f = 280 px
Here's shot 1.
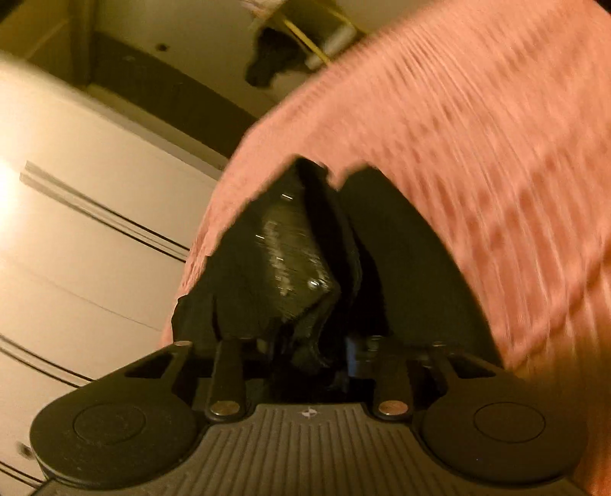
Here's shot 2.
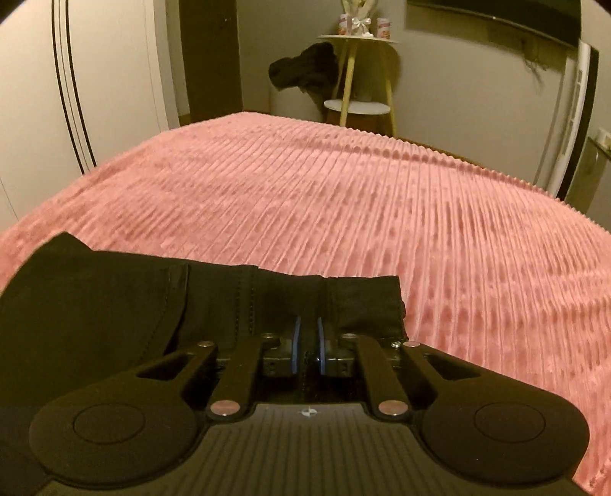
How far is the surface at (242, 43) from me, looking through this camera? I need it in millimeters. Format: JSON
{"answer_mm": 1844}
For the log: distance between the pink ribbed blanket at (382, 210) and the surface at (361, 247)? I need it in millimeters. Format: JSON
{"answer_mm": 56}
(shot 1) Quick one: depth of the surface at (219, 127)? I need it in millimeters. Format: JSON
{"answer_mm": 2388}
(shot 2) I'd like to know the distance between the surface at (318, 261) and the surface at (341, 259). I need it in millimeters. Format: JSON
{"answer_mm": 17}
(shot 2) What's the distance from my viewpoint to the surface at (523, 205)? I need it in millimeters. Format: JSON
{"answer_mm": 261}
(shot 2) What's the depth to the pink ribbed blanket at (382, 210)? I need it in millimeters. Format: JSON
{"answer_mm": 249}
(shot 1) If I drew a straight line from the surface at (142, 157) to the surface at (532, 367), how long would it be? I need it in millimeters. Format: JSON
{"answer_mm": 1567}
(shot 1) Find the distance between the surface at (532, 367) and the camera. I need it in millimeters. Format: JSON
{"answer_mm": 91}
